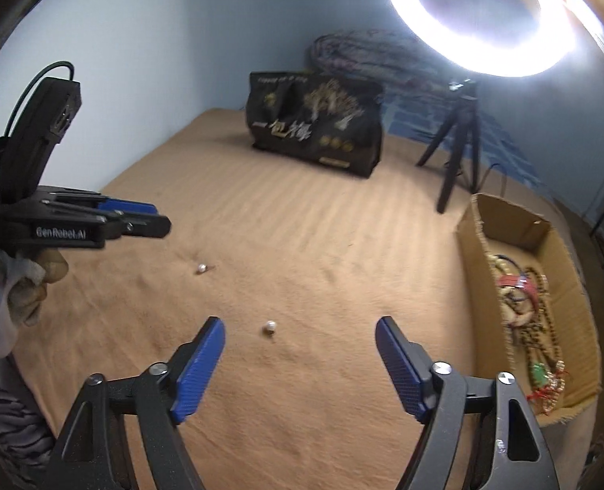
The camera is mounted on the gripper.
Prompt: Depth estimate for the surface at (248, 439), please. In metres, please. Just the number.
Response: 0.137

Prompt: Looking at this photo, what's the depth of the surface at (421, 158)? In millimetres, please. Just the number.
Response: 389

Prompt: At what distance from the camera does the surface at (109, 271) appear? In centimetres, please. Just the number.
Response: 24.3

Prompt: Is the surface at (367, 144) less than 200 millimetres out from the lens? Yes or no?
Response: No.

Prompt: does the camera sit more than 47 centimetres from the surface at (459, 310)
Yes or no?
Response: No.

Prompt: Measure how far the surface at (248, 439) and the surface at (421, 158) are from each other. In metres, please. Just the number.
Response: 0.476

